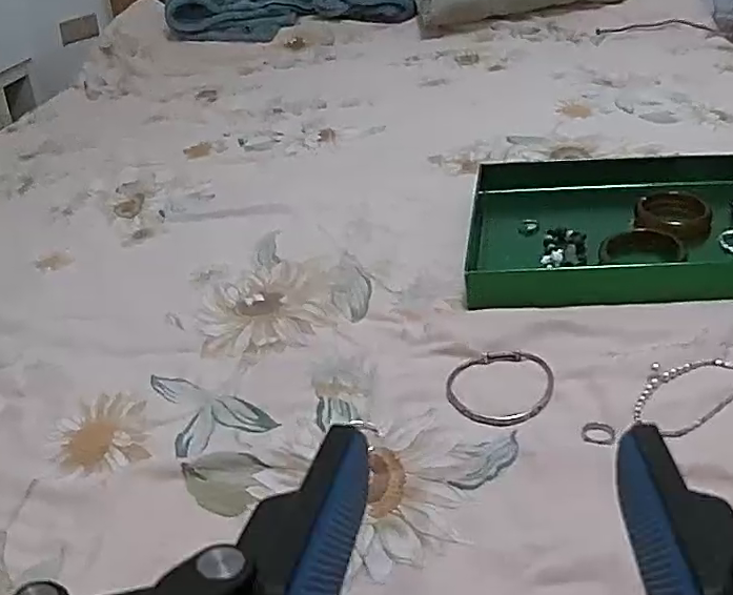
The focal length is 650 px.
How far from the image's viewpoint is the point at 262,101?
1.155 m

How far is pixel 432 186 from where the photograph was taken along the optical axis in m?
0.692

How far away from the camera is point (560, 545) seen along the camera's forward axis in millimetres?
302

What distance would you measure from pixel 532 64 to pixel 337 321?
82.6 cm

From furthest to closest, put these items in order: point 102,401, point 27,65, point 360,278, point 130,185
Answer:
point 27,65
point 130,185
point 360,278
point 102,401

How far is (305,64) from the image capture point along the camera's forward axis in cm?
139.0

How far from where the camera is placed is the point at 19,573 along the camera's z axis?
33.3cm

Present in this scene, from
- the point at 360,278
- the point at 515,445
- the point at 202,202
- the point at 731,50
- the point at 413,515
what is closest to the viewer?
the point at 413,515

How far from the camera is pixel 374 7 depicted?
1.557m

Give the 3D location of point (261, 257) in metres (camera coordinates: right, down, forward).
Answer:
(-0.102, -0.038, 0.619)

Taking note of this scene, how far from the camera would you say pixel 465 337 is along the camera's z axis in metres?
0.461

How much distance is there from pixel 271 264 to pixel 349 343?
158 mm

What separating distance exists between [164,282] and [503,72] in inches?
29.88

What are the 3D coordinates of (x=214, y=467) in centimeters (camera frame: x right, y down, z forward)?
(-9.8, 10.5, 38.8)

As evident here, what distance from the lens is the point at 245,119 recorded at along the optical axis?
1063 mm

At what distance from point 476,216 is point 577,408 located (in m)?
0.243

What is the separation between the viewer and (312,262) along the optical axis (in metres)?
0.592

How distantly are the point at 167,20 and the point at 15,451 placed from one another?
4.824ft

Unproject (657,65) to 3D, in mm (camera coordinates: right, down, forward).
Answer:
(517, -424, 1033)

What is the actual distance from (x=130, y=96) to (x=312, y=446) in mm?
1327

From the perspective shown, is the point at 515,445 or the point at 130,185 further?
the point at 130,185

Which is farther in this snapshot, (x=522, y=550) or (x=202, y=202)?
(x=202, y=202)

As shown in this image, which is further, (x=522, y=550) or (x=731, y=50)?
(x=731, y=50)
